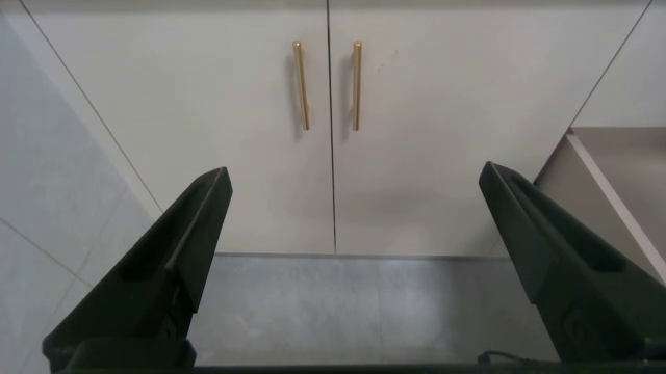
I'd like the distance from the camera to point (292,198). 705 mm
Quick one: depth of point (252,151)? 599 mm
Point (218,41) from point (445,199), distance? 517 mm
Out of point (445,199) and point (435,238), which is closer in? point (445,199)
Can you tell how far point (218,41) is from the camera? 444 mm
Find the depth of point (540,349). 822 mm
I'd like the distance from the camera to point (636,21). 419 mm
